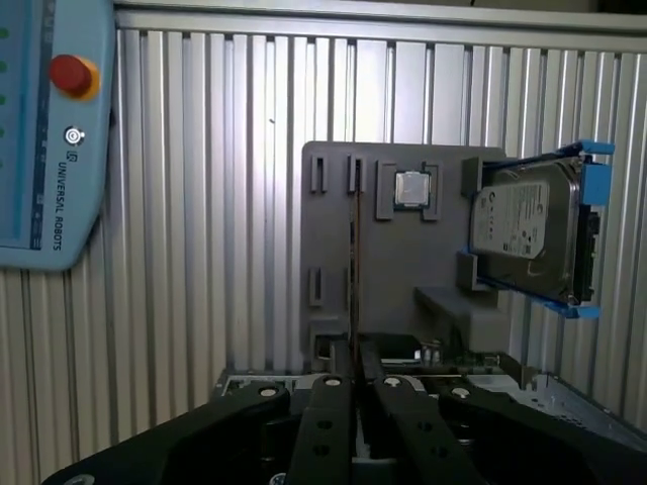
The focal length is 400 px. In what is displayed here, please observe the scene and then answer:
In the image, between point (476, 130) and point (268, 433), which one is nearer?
point (268, 433)

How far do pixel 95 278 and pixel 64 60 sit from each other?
0.196 meters

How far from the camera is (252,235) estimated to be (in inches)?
15.69

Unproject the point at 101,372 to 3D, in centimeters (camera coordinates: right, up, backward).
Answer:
(-22.6, -12.7, -40.1)

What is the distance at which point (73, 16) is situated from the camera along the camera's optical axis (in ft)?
1.103

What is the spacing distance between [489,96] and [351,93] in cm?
14.1

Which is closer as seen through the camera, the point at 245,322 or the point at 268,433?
the point at 268,433

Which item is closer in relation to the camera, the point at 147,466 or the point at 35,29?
the point at 147,466

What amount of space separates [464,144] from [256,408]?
1.218 ft

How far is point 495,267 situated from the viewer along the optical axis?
35.2 centimetres

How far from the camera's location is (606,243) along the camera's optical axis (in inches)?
16.78

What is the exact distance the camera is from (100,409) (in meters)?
0.405

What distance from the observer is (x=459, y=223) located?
40.3cm

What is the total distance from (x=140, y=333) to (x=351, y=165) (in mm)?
268

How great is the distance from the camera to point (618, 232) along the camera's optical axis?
16.78 inches

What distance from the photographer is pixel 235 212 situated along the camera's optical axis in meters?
0.395

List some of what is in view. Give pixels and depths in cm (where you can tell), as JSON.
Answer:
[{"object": "small square processor", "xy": [412, 189], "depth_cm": 38.6}, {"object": "blue bracket", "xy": [595, 185], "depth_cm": 25.3}, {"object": "light blue teach pendant", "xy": [39, 132], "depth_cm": 34.5}, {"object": "ram", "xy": [357, 257]}, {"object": "grey holder", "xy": [404, 263], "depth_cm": 40.3}]

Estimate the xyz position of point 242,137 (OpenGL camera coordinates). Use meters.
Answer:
(-0.080, 0.107, -0.389)
